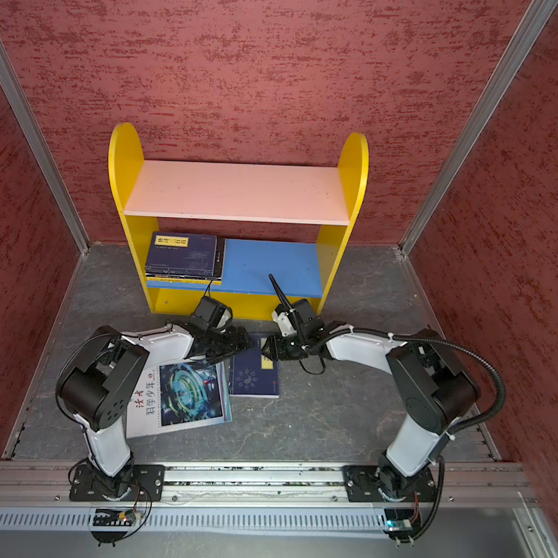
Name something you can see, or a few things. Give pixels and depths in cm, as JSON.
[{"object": "navy book set", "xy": [179, 255], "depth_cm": 94.9}]
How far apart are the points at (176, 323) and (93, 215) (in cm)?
68.1
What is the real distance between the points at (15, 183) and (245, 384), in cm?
80.9
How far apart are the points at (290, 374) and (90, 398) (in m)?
0.584
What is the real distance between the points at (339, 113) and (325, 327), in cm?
58.5
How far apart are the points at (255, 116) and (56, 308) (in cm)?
86.2
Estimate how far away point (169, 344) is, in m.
0.617
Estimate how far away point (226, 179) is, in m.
0.822
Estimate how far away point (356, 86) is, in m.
0.855
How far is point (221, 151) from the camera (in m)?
0.993
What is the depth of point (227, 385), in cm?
89.8
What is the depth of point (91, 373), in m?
0.507
